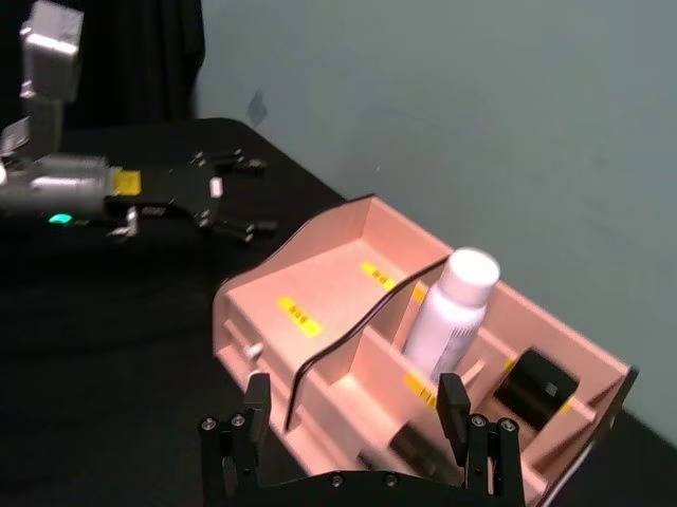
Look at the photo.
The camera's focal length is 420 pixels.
Along the camera's viewing axis, point column 278, row 275 is 15.5 inches out.
Point column 453, row 368 and point column 566, row 68 sit about 12.8 inches from each other.
The real-world distance between point column 611, row 329 and point column 387, row 123 is approximately 15.3 inches.
In camera coordinates, point column 351, row 455 has a depth of 11.6 inches.
The real-world distance between point column 278, row 275 and point column 351, row 455 is approximately 6.8 inches.
Relative to point column 566, row 68, point column 387, row 123 is further back by 7.5 inches.
In camera coordinates, point column 611, row 329 has a depth of 17.9 inches.
